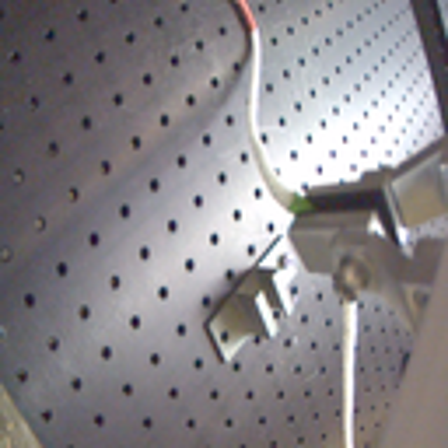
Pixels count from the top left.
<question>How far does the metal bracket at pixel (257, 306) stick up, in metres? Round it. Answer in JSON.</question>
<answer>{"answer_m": 0.03}</answer>
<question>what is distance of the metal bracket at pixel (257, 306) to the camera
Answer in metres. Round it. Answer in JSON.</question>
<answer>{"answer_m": 0.26}</answer>
